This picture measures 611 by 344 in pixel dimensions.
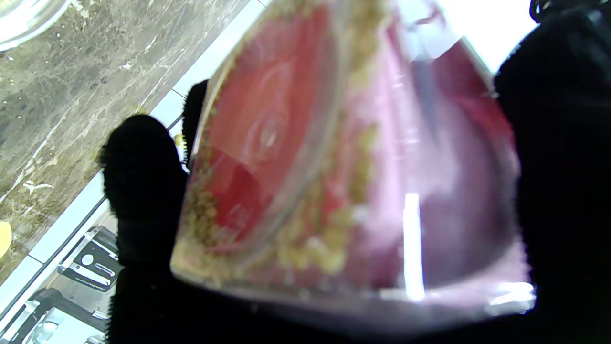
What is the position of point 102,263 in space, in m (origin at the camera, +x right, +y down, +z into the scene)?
(-0.409, 0.195, 0.546)

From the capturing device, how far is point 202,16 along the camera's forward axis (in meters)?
0.477

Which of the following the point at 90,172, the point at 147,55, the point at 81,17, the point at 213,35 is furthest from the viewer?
the point at 213,35

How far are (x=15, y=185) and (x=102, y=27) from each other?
0.693ft

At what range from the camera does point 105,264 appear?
54.6cm

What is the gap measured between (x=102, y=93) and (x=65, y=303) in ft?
1.461

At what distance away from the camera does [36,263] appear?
1.663ft

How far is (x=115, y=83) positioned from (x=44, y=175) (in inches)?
5.99

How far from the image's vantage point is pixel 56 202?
0.420m

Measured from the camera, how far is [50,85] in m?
0.258

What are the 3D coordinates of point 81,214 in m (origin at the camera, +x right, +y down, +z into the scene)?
(-0.461, 0.094, 0.553)

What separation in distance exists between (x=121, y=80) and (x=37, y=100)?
0.425 ft

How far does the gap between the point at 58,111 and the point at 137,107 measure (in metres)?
0.190

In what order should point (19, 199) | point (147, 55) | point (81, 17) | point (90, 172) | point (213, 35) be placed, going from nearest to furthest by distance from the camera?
point (81, 17) → point (19, 199) → point (147, 55) → point (90, 172) → point (213, 35)

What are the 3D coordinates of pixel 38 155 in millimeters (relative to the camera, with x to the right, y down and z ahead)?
(-309, -18, 307)

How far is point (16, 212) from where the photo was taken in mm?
335

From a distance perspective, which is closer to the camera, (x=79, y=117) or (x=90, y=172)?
(x=79, y=117)

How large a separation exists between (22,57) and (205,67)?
1.784 ft

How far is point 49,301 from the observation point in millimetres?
500

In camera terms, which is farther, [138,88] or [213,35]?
[213,35]

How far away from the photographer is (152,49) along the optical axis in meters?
0.394

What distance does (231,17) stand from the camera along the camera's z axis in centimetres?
63.9
